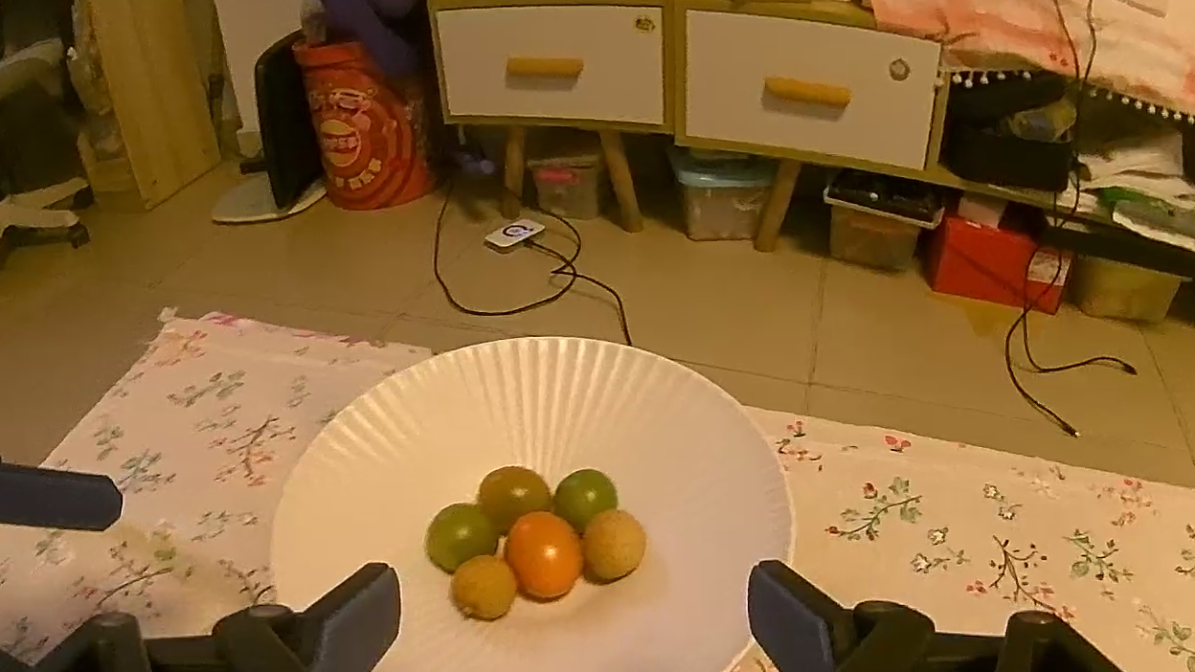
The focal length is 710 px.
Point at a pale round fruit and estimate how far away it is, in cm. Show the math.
Location: (614, 538)
Edge pixels: (608, 510), (620, 577)
Size in pixels = √((620 - 608)² + (577 - 510)²) = 68 px
Real size ≈ 2.7 cm
Depth = focal length × real size / size in pixels = 710 × 2.7 / 68 = 28.2 cm
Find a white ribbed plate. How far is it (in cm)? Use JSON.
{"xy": [587, 668], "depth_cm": 24.5}
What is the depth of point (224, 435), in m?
0.372
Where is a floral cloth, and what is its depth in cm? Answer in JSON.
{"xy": [890, 534], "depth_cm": 30.0}
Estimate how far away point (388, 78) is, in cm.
116.1
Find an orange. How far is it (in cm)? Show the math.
Location: (544, 555)
Edge pixels: (524, 515), (565, 593)
Size in pixels = √((565 - 524)² + (593 - 515)²) = 88 px
Real size ≈ 3.5 cm
Depth = focal length × real size / size in pixels = 710 × 3.5 / 88 = 28.2 cm
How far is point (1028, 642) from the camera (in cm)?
7.7
